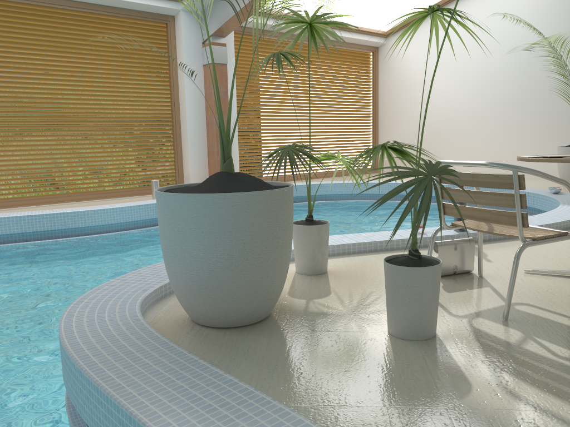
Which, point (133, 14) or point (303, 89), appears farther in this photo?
point (303, 89)

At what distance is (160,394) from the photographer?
60.8 inches

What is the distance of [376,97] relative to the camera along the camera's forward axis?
11.9 meters

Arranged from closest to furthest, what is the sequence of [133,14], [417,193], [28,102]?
[417,193]
[28,102]
[133,14]

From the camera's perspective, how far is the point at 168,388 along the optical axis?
158 centimetres

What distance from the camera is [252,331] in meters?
2.25

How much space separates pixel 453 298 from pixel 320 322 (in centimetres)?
79

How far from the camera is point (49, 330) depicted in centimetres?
303

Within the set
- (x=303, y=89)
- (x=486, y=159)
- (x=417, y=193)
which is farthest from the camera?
(x=303, y=89)

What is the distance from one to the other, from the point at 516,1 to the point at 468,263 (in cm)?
813

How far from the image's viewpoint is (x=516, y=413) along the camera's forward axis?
1.53 m

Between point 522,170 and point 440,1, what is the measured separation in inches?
367

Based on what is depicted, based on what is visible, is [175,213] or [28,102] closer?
[175,213]

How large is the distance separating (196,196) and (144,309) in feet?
2.64

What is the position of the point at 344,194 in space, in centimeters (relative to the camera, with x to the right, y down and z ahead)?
(110, -34, 905)

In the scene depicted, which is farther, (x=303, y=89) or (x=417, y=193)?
(x=303, y=89)

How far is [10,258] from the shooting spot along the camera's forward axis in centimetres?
504

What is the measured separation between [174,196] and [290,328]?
80 centimetres

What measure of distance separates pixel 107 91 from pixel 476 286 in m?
6.97

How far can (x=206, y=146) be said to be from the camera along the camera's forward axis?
877cm

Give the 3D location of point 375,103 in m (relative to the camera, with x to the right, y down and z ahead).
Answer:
(2.18, -2.65, 11.90)

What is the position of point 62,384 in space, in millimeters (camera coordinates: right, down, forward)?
(-1055, 810, 2336)

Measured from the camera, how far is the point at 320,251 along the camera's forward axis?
3.14 metres
